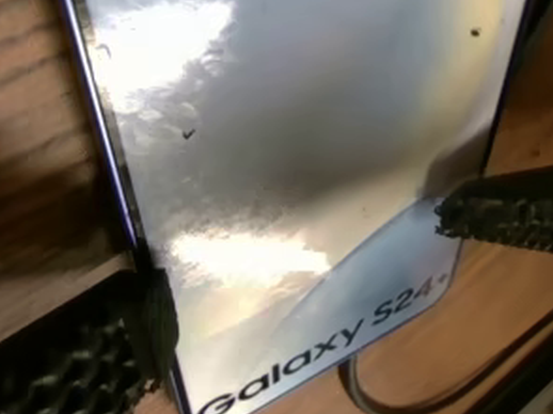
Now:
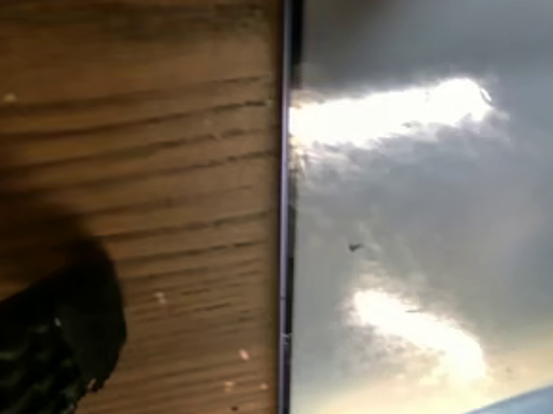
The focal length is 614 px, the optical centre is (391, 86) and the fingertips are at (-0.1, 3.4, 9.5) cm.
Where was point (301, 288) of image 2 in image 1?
[144, 196]
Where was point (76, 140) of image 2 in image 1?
out of view
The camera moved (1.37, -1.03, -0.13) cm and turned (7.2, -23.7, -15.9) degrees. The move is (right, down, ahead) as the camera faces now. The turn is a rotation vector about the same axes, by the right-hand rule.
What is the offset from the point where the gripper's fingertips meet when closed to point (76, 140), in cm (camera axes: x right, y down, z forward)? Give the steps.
In image 1: out of view, so can't triangulate
Estimated depth ~ 7.9 cm
Right of the camera = (x - centre x) * depth / focal length = (76 - 391) * 7.9 / 614 = -4.1 cm
Down from the camera = (y - centre y) * depth / focal length = (140 - 86) * 7.9 / 614 = 0.7 cm
Offset = (right, down, depth) - fingertips = (-4.1, 0.7, 7.9) - (-0.1, 3.4, 9.5) = (-4.0, -2.7, -1.6) cm
Between the fingers? no
